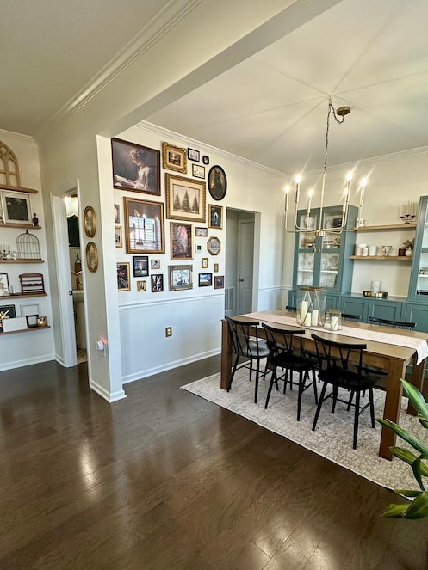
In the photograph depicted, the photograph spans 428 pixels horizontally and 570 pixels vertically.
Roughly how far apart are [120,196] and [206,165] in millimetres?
1329

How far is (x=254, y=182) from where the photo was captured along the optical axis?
4.84m

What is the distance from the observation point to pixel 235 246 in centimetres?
598

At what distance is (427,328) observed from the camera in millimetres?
3658

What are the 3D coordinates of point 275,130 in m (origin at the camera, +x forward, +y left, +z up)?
(3.47, -0.69, 1.70)

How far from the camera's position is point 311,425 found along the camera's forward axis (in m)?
2.57

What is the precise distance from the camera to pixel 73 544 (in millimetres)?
1488

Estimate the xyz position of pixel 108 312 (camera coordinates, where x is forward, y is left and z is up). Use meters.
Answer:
(2.97, 1.03, -0.29)

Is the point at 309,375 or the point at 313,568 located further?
the point at 309,375

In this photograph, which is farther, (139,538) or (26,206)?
(26,206)

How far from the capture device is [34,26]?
2077 millimetres

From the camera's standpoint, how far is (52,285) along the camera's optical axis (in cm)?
415

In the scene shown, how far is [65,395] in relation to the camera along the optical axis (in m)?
3.18

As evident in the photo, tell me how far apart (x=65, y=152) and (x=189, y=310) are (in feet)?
7.52

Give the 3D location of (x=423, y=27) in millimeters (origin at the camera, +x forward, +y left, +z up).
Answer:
(1906, -1270, 1543)

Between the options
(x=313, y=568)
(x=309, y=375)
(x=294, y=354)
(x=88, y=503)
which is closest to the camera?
(x=313, y=568)

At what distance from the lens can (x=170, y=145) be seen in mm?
3708

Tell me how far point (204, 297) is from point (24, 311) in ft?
7.80

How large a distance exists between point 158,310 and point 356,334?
7.56 feet

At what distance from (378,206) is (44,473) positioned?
16.1ft

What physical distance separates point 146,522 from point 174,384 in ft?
6.03

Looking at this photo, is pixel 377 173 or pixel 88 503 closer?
pixel 88 503

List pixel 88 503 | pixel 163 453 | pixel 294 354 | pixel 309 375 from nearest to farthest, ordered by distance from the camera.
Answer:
pixel 88 503
pixel 163 453
pixel 294 354
pixel 309 375
